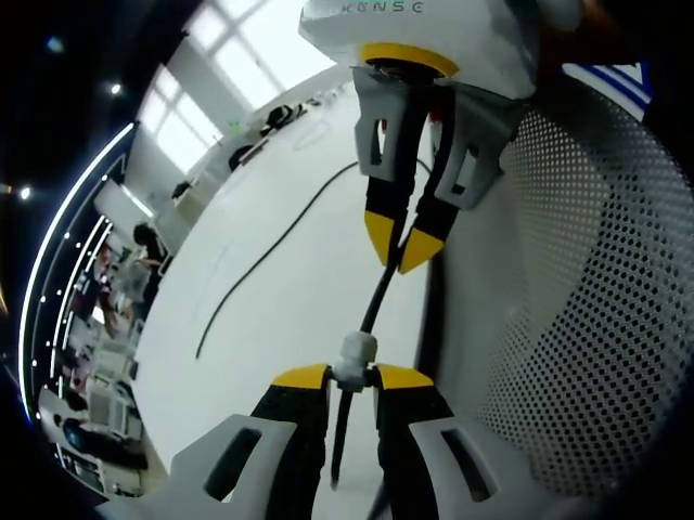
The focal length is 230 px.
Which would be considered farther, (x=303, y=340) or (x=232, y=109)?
(x=232, y=109)

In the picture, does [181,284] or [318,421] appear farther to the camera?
[181,284]

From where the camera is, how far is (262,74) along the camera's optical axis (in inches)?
67.45

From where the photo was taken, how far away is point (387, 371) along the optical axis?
9.6 cm

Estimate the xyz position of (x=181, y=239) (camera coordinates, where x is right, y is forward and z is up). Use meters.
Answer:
(-1.127, 1.224, 0.146)

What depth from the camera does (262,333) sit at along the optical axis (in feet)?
1.16

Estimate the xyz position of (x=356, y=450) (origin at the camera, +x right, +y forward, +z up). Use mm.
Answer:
(6, 190, -208)

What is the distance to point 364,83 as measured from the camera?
9.2 cm

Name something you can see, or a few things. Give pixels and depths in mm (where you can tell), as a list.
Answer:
- white mesh (564, 270)
- white gland (355, 361): 106 mm

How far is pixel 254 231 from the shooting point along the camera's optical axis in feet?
1.86

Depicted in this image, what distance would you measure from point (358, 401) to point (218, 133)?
10.796 feet

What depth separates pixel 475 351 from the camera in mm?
200

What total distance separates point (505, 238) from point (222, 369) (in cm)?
50.6

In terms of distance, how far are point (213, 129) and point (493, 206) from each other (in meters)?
3.27

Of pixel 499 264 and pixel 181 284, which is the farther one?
pixel 181 284

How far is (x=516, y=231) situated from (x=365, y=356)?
259 mm

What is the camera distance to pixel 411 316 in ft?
0.84

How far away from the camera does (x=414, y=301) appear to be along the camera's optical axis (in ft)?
0.87
